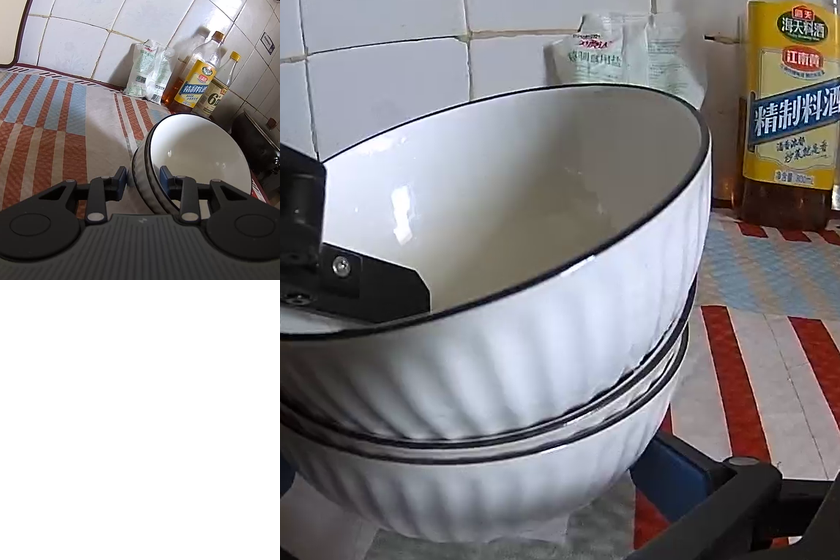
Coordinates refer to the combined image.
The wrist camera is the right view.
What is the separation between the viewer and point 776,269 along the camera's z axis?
316 millimetres

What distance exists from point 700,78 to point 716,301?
20.7 centimetres

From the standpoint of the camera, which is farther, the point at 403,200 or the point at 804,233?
the point at 804,233

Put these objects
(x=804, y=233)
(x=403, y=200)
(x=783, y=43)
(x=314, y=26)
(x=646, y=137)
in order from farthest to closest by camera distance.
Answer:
(x=314, y=26)
(x=804, y=233)
(x=783, y=43)
(x=403, y=200)
(x=646, y=137)

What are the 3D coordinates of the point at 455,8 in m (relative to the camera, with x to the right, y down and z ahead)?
(-0.077, -0.223, 0.404)

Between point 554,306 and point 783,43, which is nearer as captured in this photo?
point 554,306

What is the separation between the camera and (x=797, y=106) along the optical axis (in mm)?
346

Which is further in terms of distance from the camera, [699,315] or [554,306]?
[699,315]

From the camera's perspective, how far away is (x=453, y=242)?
0.16 meters

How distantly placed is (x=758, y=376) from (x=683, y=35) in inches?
11.27

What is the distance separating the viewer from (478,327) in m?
0.07

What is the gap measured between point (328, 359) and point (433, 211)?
0.302 ft

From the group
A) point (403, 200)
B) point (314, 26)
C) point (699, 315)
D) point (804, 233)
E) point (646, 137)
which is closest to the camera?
point (646, 137)

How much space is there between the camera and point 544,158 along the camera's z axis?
0.15m

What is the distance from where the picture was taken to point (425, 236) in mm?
159

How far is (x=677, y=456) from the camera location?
0.11 m

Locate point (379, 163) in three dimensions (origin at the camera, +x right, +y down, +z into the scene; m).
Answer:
(-0.053, -0.035, 0.153)

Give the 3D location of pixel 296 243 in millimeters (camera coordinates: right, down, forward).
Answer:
(-47, -7, 89)

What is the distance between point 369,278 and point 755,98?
31.8 centimetres

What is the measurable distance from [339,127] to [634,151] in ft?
1.30

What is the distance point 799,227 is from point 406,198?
1.048 feet

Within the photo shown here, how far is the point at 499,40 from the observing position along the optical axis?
413 mm

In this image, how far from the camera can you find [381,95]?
0.44 meters
